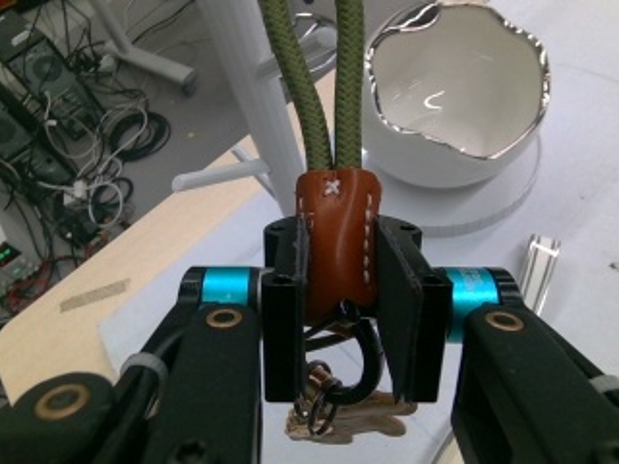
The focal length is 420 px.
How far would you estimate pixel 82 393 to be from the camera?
55 millimetres

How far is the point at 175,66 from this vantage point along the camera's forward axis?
1.512 meters

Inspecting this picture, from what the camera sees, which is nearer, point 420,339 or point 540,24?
point 420,339

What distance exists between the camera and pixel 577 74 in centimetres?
38.2

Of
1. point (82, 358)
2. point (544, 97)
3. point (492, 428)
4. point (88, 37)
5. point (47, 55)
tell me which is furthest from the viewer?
point (88, 37)

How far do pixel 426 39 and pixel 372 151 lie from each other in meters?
0.096

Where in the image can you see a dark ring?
(366, 374)

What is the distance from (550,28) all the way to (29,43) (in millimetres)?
1411

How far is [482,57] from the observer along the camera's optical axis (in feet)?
1.038

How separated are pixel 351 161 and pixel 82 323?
34.9 centimetres

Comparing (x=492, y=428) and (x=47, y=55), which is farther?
(x=47, y=55)

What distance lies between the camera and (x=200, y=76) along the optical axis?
155.0cm

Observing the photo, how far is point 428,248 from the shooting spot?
0.317 m

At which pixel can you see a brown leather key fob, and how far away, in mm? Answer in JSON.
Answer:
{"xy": [337, 240], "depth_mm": 90}

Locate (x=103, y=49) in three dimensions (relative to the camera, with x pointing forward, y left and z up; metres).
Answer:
(1.680, 0.841, 0.746)

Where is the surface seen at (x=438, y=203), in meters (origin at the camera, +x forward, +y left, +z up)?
(0.320, -0.097, 0.021)

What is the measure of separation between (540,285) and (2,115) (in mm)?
1380

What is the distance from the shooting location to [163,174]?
131.5 cm

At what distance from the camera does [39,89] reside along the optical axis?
1.291 m
